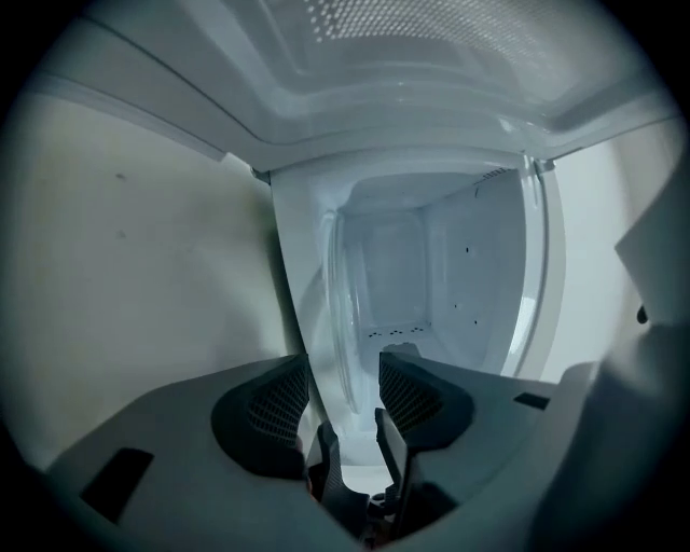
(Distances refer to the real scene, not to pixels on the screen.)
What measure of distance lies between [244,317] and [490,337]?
0.29m

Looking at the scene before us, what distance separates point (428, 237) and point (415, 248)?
1.42 inches

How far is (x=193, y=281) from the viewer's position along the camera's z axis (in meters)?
0.07

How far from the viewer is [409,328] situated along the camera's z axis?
1.157 feet

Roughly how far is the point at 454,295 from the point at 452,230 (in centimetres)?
11.7

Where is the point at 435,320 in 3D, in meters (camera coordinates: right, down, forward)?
(0.200, 0.103, 0.329)

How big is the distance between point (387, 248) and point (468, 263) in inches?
6.36

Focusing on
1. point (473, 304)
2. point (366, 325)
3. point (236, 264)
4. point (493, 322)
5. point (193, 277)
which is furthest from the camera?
point (366, 325)

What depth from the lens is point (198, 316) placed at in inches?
2.59

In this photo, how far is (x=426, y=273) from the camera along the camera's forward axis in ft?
1.13

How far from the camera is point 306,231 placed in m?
0.11

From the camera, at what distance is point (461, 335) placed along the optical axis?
0.24 meters

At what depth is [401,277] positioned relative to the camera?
34.9 centimetres

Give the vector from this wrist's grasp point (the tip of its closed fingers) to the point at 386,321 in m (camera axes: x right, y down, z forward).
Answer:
(0.089, 0.058, 0.260)

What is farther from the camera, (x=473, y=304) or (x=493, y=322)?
(x=473, y=304)

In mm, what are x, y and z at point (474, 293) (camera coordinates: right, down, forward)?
(196, 29, 207)

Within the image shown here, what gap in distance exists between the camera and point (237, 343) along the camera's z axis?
0.09 metres

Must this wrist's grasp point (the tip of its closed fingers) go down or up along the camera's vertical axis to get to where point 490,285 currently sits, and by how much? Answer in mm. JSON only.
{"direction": "up", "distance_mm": 40}

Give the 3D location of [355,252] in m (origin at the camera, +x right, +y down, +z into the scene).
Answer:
(0.021, -0.046, 0.336)

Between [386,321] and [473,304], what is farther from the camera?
[386,321]

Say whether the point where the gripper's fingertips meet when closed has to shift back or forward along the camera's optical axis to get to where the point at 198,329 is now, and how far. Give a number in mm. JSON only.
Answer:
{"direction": "back", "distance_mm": 46}

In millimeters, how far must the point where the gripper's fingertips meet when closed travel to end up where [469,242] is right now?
229

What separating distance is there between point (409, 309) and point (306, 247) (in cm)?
32.4

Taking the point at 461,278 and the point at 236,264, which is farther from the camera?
the point at 461,278

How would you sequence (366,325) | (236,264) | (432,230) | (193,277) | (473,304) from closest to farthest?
1. (193,277)
2. (236,264)
3. (473,304)
4. (432,230)
5. (366,325)

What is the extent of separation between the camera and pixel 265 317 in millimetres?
127

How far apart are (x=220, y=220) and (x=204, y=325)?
0.217 feet
